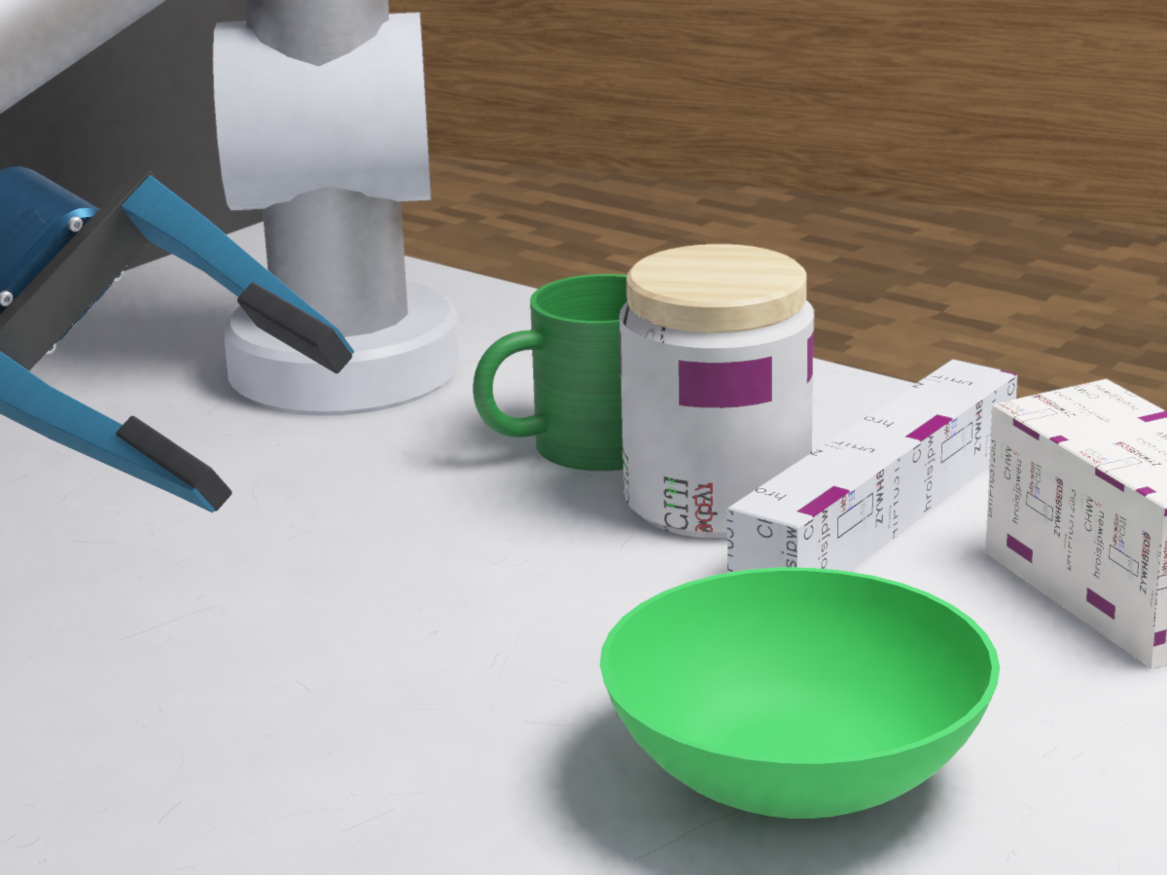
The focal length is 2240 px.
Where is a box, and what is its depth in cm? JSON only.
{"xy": [1085, 507], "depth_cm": 93.4}
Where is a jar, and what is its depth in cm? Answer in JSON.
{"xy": [712, 381], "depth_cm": 100.0}
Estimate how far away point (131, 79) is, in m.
1.377
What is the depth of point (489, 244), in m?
3.467
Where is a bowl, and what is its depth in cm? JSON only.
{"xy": [799, 686], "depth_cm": 89.2}
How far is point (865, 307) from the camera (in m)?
3.163
